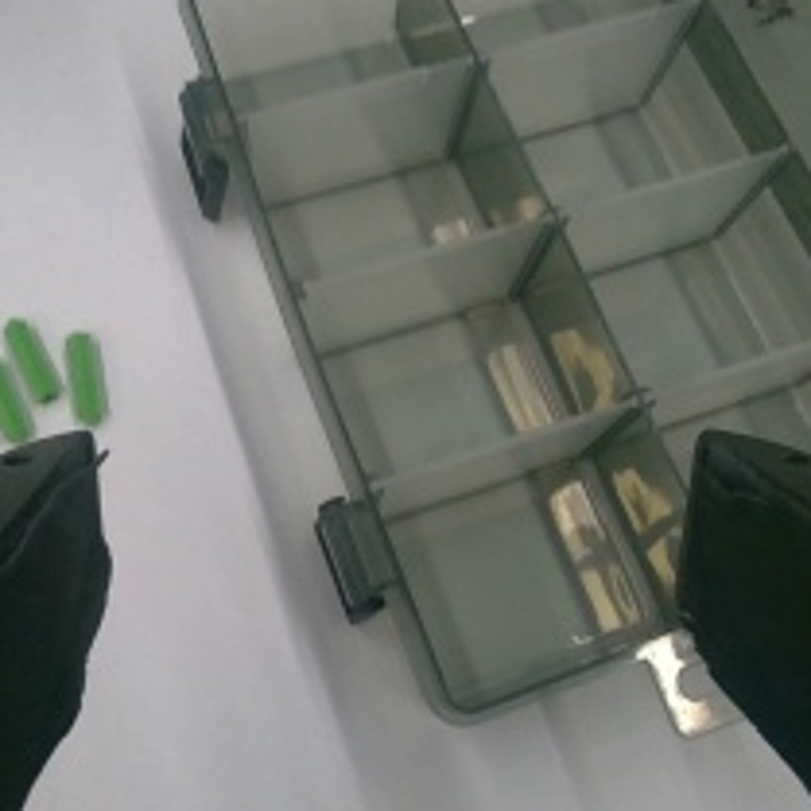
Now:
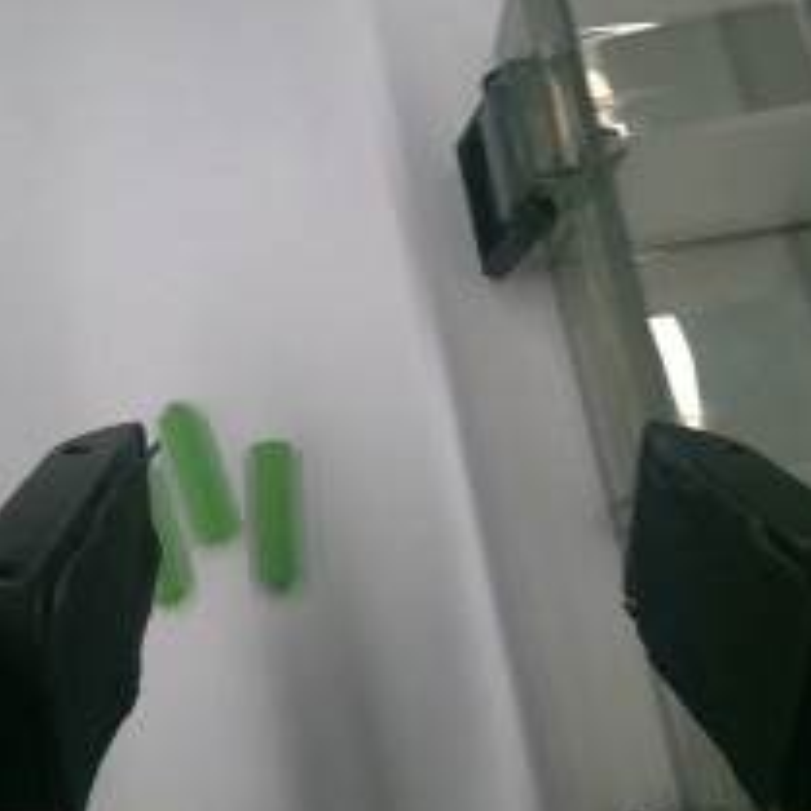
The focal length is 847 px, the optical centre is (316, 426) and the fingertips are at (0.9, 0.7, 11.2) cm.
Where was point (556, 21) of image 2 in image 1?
[208, 58]
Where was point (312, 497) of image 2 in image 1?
[109, 363]
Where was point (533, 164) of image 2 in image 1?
[208, 138]
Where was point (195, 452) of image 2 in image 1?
[30, 348]
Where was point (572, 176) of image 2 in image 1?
[231, 141]
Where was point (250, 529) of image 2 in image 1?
[70, 389]
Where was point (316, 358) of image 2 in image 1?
[103, 280]
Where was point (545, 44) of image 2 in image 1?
[204, 69]
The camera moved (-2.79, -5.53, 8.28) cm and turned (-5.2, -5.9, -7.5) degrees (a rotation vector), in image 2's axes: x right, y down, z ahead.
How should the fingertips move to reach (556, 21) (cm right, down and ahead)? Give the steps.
Same point in image 1: (208, 58)
Lens distortion: small
Without the rotation = (208, 58) rotated by (5.2, 5.9, 7.5) degrees = (349, -41)
Shift in x = 349 - 556 = -207 px
Pixels from centre = 349 - 316 = 33 px
Depth = (focal length × move right - pixels from centre × move ahead) / shift = (847 × (-2.79) - 33 × 8.28) / (-207) = (-2363.13 - 273.24) / (-207) = -2636.37 / (-207) = 12.7 cm
Right of the camera = (x - centre x) × depth / focal length = (556 - 316) × 12.7 / 847 = 3.6 cm
Down from the camera = (y - centre y) × depth / focal length = (21 - 426) × 12.7 / 847 = -6.1 cm
From the fingertips = (right, down, depth) - fingertips = (3.6, -6.1, 12.7) - (0.9, 0.7, 11.2) = (2.7, -6.8, 1.5) cm
Between the fingers? no
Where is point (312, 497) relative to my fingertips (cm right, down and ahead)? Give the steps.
Same point in image 1: (109, 363)
Lens distortion: small
Without the rotation = (109, 363) rotated by (5.2, 5.9, 7.5) degrees = (212, 266)
Shift in y = 266 - 497 = -231 px
Pixels from centre = 266 - 426 = -160 px
Depth = (focal length × move down - pixels from centre × move ahead) / shift = (847 × (-5.53) - (-160) × 8.28) / (-231) = (-4683.91 - (-1324.8)) / (-231) = -3359.11 / (-231) = 14.5 cm
Right of the camera = (x - centre x) × depth / focal length = (312 - 316) × 14.5 / 847 = -0.1 cm
Down from the camera = (y - centre y) × depth / focal length = (497 - 426) × 14.5 / 847 = 1.2 cm
From the fingertips = (right, down, depth) - fingertips = (-0.1, 1.2, 14.5) - (0.9, 0.7, 11.2) = (-1.0, 0.5, 3.3) cm
Between the fingers? no
